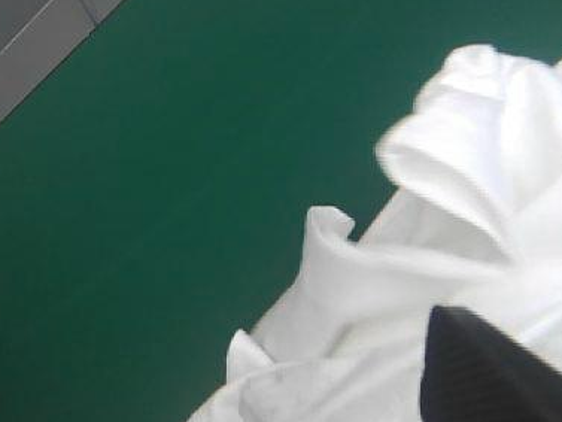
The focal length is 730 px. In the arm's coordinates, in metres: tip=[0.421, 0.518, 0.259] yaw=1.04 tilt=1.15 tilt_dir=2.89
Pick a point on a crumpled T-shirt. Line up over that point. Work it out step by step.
Crumpled T-shirt: pixel (546, 275)
Spot straight below the gripper: below the picture
Error right in the picture ≈ 0.050 m
Error up in the picture ≈ 0.080 m
Picture right, in the arm's axes = (cos(yaw), sin(yaw)) = (cos(1.04), sin(1.04)) = (0.506, 0.862)
Picture up, in the arm's axes = (-sin(yaw), cos(yaw)) = (-0.862, 0.506)
Move = error right × picture right + error up × picture up = 0.050 × (0.506, 0.862) + 0.080 × (-0.862, 0.506) = (-0.044, 0.084) m
Target = tip + move = (0.421, 0.518) + (-0.044, 0.084) = (0.377, 0.602) m
Distance to move = √((-0.044)² + 0.084²) = 0.095 m
Already lined up (within 0.02 m)? 0.095 ≥ 0.02, so no
